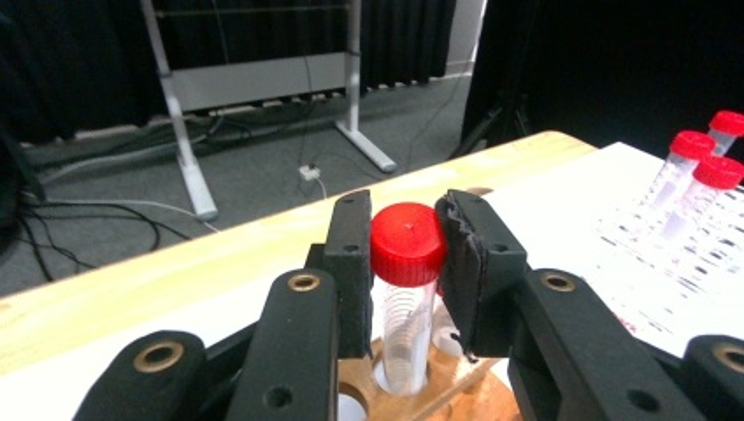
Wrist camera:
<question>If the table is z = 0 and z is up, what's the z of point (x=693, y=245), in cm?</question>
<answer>5.6</answer>
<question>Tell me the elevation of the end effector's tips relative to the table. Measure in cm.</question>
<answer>14.4</answer>
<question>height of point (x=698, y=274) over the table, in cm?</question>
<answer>5.5</answer>
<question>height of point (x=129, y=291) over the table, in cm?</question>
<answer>0.0</answer>
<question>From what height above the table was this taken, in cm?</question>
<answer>20.9</answer>
